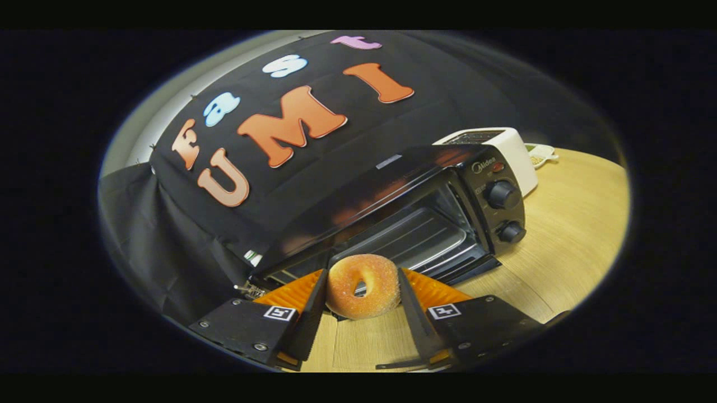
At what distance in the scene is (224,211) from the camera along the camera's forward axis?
73.8cm

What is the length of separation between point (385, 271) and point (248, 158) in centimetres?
76.4

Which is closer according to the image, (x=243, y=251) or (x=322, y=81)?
(x=322, y=81)

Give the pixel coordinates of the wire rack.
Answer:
(409, 240)

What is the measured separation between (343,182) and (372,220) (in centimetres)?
52.0

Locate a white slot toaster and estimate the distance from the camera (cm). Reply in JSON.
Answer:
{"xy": [507, 148], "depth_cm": 23.1}

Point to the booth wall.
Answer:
(184,240)

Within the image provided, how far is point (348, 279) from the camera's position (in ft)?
0.422

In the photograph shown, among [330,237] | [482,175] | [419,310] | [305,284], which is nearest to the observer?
[419,310]

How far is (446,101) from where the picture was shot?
527mm

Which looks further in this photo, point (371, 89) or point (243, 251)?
point (243, 251)

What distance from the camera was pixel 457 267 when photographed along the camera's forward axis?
213mm

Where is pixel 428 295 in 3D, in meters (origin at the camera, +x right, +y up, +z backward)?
(0.039, -0.060, -0.093)

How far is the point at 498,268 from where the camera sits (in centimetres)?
19.7

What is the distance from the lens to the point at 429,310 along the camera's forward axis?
0.071 meters

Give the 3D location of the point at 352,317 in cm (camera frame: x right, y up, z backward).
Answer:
(-0.7, -9.1, -11.2)

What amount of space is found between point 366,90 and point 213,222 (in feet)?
3.473

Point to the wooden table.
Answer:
(566,246)

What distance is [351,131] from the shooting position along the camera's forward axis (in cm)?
59.8

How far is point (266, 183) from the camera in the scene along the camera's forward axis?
2.234ft

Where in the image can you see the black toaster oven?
(404, 212)

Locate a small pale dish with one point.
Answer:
(540, 155)

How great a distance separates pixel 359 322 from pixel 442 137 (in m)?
0.700
